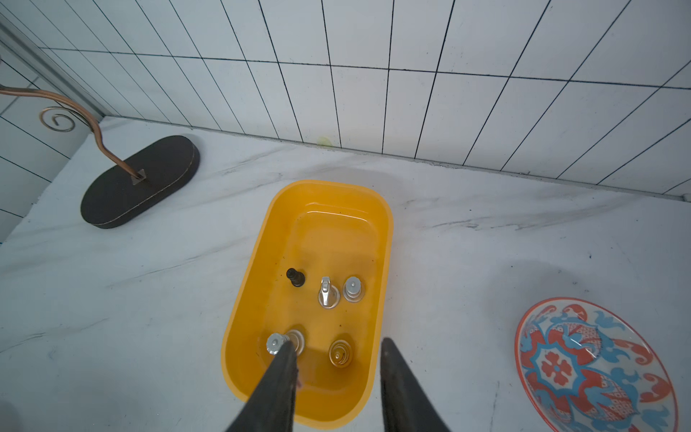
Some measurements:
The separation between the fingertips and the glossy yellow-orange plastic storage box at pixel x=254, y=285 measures 23 cm.
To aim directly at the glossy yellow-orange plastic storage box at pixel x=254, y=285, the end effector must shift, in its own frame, down.
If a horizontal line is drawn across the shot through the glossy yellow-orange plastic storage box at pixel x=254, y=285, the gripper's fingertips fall below it.
